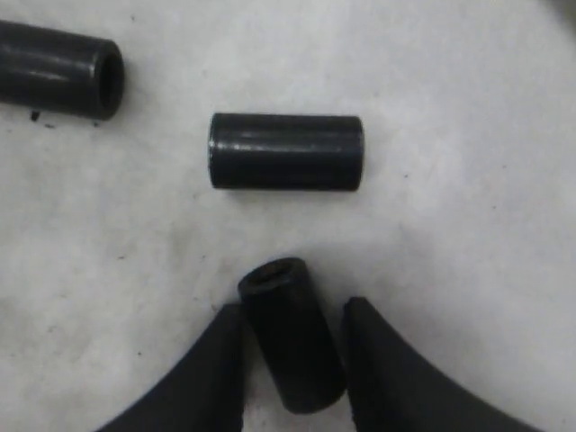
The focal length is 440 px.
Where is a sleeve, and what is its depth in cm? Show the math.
Position in the image: (292, 361)
Edge pixels: (264, 265), (322, 408)
Size in pixels = sqrt((322 - 264)**2 + (408 - 265)**2) = 154 px
Actual size ~ 3.6 cm
Depth = focal length * actual size / size in pixels = 440 * 3.6 / 154 = 10.3 cm
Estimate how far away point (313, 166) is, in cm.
9.5
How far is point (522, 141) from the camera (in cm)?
10.5
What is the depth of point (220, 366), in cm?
8.4
